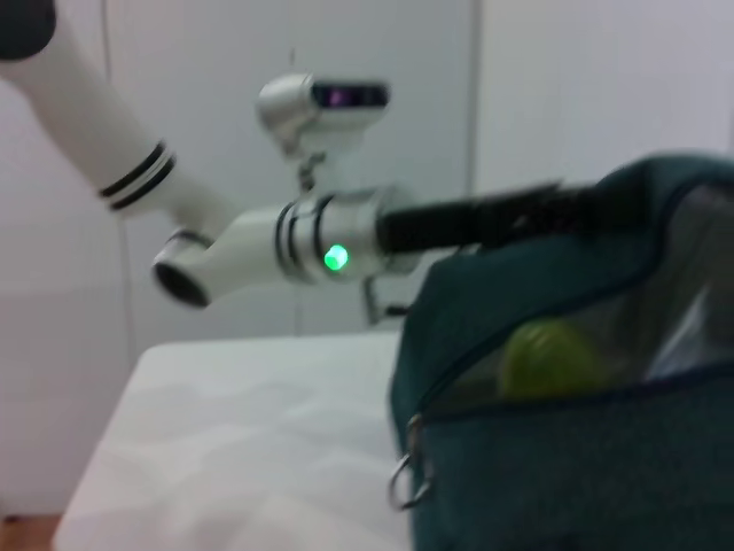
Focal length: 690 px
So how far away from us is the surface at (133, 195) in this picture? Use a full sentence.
The camera is separated from the surface at (133, 195) by 45.0cm.
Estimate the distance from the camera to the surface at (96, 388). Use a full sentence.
From where the picture was taken, the surface at (96, 388) is about 150.9cm away.
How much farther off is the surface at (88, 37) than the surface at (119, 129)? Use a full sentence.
The depth gap between the surface at (119, 129) and the farther surface at (88, 37) is 88.2cm.
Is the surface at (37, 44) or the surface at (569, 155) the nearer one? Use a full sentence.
Comparing the surface at (37, 44) and the surface at (569, 155), the smaller distance from the camera belongs to the surface at (37, 44).
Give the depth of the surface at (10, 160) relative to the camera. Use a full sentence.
In camera coordinates, the surface at (10, 160) has a depth of 137.2cm.
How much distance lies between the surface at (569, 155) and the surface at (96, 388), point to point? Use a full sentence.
The surface at (569, 155) and the surface at (96, 388) sit about 110.2cm from each other.
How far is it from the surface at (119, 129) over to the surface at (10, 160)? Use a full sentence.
The Euclidean distance from the surface at (119, 129) to the surface at (10, 160) measures 109.8cm.
